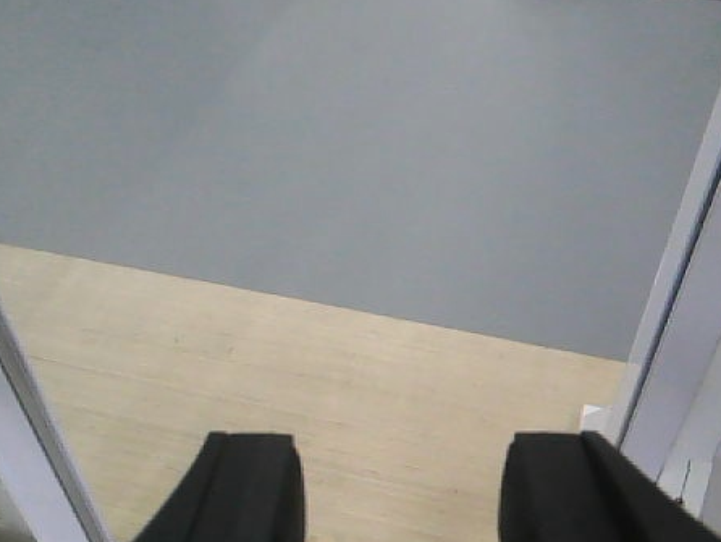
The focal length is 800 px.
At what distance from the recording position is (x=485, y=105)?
6.371 feet

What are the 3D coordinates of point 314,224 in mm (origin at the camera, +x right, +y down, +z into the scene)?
(-92, -93, 1605)

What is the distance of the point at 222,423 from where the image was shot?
125.1 centimetres

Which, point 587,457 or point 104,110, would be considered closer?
point 587,457

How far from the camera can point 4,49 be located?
6.913 feet

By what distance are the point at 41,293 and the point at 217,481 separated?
1449 mm

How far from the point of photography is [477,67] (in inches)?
81.89

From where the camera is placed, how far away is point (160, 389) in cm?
129.1

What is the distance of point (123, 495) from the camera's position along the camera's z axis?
1.155 meters

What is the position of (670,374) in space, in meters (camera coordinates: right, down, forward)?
(0.188, 0.063, 0.478)

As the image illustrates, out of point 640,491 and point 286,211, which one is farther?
point 286,211

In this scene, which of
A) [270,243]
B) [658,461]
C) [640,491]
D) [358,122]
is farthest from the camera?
[358,122]

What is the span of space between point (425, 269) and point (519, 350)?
252 mm

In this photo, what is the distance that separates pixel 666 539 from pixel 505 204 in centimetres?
160.4

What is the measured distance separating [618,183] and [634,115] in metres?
0.295

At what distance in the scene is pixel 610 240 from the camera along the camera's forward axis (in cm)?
158.1

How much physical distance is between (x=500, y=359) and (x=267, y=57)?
114.4cm

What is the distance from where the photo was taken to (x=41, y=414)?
76.6 centimetres

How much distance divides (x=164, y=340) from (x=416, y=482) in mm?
496

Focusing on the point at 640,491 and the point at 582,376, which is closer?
the point at 640,491

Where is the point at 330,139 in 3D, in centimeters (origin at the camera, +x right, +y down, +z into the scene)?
(-6.8, -29.8, 182.8)

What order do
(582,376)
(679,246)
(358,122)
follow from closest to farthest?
(679,246) → (582,376) → (358,122)

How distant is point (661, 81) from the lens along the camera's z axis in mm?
2038
